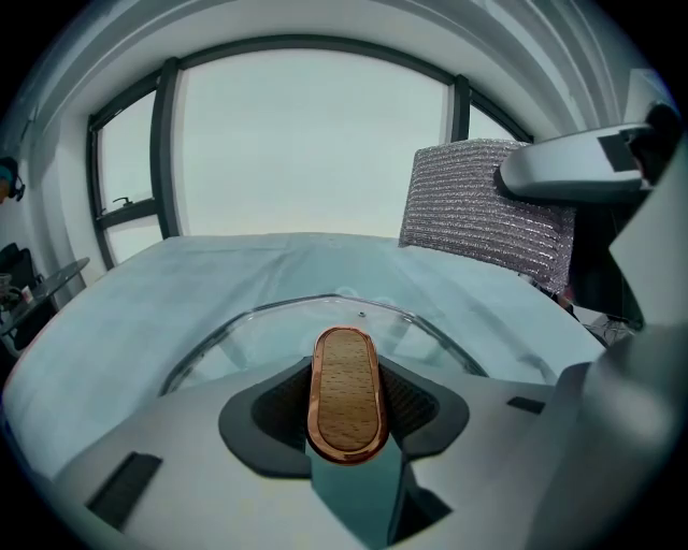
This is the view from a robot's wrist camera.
Give me the depth of the spot at pixel [488, 259].
7.9 centimetres
Give me the depth of the spot at pixel [346, 186].
77.8 centimetres
Give me the depth of the spot at pixel [315, 261].
36.0 centimetres
Give me the depth of the spot at pixel [295, 154].
66.1 centimetres
